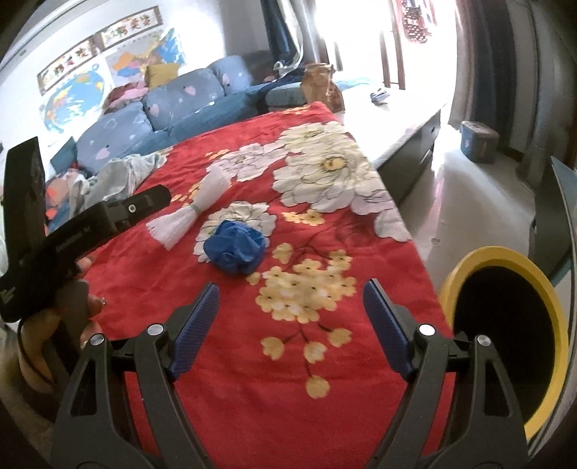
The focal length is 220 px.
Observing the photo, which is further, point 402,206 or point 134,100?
point 134,100

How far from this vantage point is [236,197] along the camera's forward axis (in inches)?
12.33

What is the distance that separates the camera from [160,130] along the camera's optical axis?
197.4 cm

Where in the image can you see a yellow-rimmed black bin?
[505,325]

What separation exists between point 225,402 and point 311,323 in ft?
0.312

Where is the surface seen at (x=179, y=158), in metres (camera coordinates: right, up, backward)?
(-0.294, 0.193, -0.527)

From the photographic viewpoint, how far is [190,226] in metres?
0.282

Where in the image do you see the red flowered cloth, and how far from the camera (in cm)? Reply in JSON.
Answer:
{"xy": [252, 415], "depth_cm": 11.7}

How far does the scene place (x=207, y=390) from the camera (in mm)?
134

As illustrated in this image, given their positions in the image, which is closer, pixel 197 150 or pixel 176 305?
pixel 176 305

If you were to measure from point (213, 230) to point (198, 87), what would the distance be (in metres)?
2.632

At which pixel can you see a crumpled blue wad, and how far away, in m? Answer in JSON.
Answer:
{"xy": [234, 247], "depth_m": 0.209}

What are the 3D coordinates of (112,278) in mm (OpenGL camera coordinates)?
(-263, -72, -250)

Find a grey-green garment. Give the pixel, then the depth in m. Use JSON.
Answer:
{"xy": [119, 173], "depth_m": 0.406}

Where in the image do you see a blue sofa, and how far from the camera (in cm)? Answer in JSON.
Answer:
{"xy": [162, 112], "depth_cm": 191.9}

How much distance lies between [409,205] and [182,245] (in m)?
1.083

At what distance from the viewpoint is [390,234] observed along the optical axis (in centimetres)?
20.2

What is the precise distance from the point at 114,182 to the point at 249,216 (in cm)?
39.6

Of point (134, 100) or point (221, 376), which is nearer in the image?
point (221, 376)

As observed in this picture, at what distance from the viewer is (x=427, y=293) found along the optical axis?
0.153m

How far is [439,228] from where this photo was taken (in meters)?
0.876

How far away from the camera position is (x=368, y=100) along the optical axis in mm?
1044

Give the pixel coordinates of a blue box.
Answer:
(478, 139)
